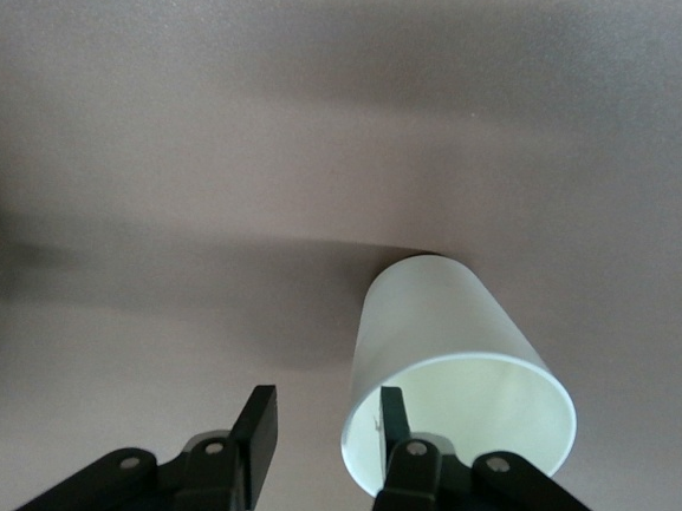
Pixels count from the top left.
How far does the camera sit from the cup at (x=447, y=355)? Report lengths in inches.
5.1
Pixel (x=88, y=247) is it farther from camera than pixel (x=286, y=17)?
yes
Work out how far pixel (x=481, y=35) is from the camera's viewpoint. Report lengths in inches.
6.6
